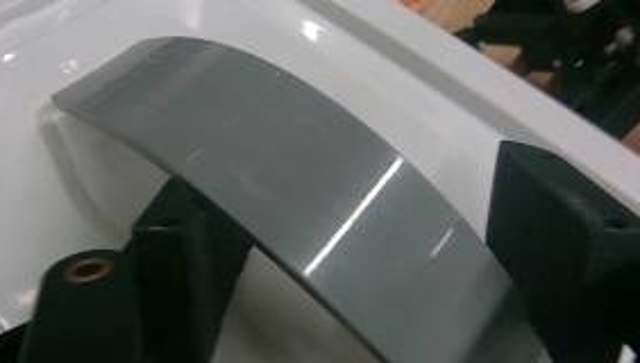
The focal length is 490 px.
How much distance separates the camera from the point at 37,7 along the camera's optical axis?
0.15 m

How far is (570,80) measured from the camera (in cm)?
24.9

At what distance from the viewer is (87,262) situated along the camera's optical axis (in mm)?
69

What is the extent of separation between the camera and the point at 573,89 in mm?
246

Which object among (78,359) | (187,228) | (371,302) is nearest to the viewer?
(78,359)

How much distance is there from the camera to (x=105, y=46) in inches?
6.42

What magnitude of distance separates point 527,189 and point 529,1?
245 millimetres

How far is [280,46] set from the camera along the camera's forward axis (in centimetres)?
17.9

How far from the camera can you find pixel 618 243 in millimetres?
73

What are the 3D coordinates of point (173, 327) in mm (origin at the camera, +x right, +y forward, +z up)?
(-23, 77, -23)

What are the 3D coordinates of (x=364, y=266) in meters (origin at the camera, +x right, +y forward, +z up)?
(0.009, 0.096, -0.016)

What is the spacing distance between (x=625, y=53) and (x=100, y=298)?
0.794ft

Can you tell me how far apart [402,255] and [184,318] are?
3.7 cm

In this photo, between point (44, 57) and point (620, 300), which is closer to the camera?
point (620, 300)

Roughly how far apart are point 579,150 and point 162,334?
0.14m

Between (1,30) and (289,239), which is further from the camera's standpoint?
(1,30)

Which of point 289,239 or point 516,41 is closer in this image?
point 289,239

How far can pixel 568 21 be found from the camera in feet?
0.78

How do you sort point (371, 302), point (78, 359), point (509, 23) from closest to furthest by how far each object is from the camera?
point (78, 359) < point (371, 302) < point (509, 23)

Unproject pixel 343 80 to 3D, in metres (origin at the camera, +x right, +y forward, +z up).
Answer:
(0.009, 0.177, 0.037)

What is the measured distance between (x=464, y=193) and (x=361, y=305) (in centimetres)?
8.3

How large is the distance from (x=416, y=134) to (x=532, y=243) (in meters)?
0.09

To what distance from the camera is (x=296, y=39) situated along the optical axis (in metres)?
0.18
